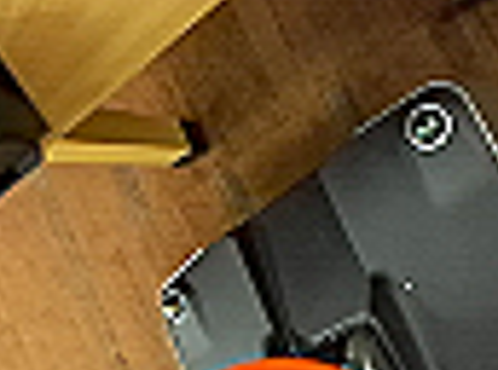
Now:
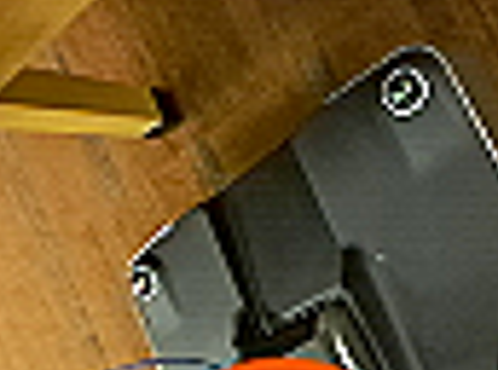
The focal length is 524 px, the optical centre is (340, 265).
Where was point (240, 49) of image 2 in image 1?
[265, 81]
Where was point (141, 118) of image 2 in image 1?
[170, 147]
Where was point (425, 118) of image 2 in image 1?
[449, 153]
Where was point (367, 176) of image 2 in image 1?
[394, 207]
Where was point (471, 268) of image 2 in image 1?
[497, 297]
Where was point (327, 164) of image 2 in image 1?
[354, 195]
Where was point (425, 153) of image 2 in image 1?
[449, 186]
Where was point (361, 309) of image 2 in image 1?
[390, 337]
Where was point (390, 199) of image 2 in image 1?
[416, 229]
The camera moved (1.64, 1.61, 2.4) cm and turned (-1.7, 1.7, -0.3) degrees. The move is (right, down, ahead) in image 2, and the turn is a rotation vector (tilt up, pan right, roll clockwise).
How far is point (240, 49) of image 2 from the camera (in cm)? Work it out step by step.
In image 1: (265, 81)
Lens distortion: small
Without the rotation = (265, 81) rotated by (1.7, -1.7, 0.3) degrees = (249, 62)
Disparity in y = 62 − 49 = 13 px
Pixels from centre = 62 − 265 = -203 px
Depth = (focal length × move down − pixels from centre × move ahead) ÷ disparity = (524 × 1.61 − (-203) × 2.4) ÷ 13 = (843.64 − (-487.2)) ÷ 13 = 1330.84 ÷ 13 = 102.4 cm
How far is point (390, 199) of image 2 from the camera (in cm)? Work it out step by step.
In image 1: (416, 229)
Lens distortion: small
Without the rotation = (416, 229) rotated by (1.7, -1.7, 0.3) degrees = (401, 214)
Disparity in y = 214 − 199 = 15 px
Pixels from centre = 214 − 265 = -51 px
Depth = (focal length × move down − pixels from centre × move ahead) ÷ disparity = (524 × 1.61 − (-51) × 2.4) ÷ 15 = (843.64 − (-122.4)) ÷ 15 = 966.04 ÷ 15 = 64.4 cm
